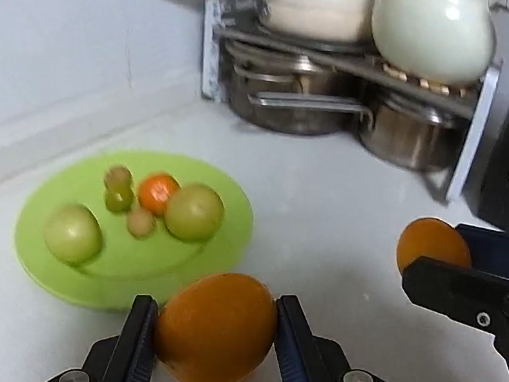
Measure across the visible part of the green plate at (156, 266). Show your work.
Real size ≈ 22.0 cm
Edge pixels: (16, 250), (250, 205)
Size in pixels = √((250 - 16)² + (250 - 205)²) = 238 px
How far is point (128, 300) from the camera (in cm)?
28.7
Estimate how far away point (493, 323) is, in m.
0.10
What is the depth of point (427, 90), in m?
0.38
